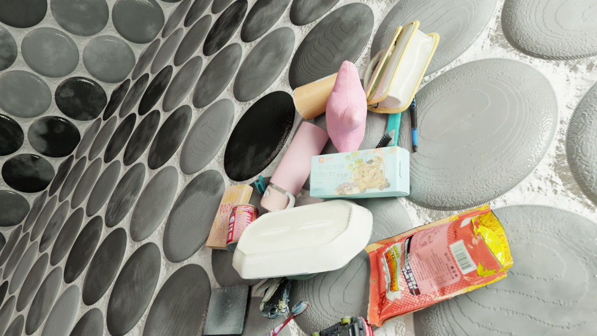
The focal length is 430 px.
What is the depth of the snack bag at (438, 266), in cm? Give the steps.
Endpoints: (369, 290), (507, 237)
True span ≈ 20.3 cm
Span in the image = √((507 − 369)² + (290 − 237)²) = 148 px
Distance from the camera = focal length × true span ÷ span in the image = 430 × 20.3 ÷ 148 = 59.0 cm
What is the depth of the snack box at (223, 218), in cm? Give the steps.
Endpoints: (241, 184), (215, 249)
True span ≈ 16.5 cm
Span in the image = √((241 − 215)² + (249 − 184)²) = 70 px
Distance from the camera = focal length × true span ÷ span in the image = 430 × 16.5 ÷ 70 = 101.4 cm
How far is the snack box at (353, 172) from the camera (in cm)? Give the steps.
Endpoints: (309, 175), (409, 170)
True span ≈ 17.1 cm
Span in the image = √((409 − 309)² + (175 − 170)²) = 100 px
Distance from the camera = focal length × true span ÷ span in the image = 430 × 17.1 ÷ 100 = 73.5 cm
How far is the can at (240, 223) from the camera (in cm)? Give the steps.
Endpoints: (255, 207), (226, 249)
True span ≈ 11.0 cm
Span in the image = √((255 − 226)² + (249 − 207)²) = 51 px
Distance from the camera = focal length × true span ÷ span in the image = 430 × 11.0 ÷ 51 = 92.7 cm
